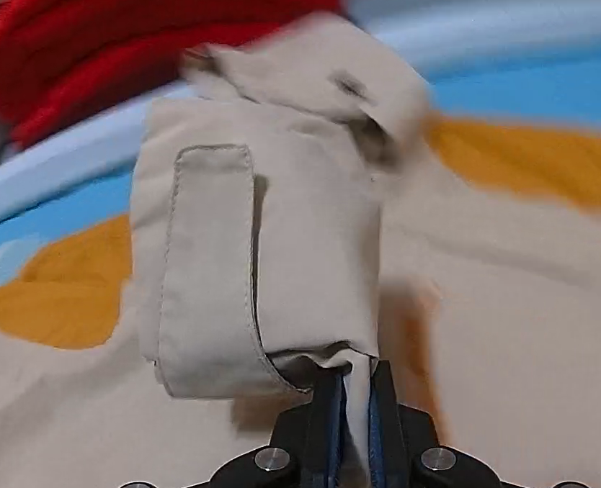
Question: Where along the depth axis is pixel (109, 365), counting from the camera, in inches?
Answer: around 10.0 inches

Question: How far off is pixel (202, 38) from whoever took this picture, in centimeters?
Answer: around 54.7 centimeters

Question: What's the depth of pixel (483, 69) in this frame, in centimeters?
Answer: around 44.5 centimeters

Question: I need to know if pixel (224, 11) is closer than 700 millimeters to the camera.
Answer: yes

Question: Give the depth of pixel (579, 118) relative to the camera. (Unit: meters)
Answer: around 0.349 meters

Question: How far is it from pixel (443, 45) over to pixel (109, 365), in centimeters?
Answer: around 48.4 centimeters

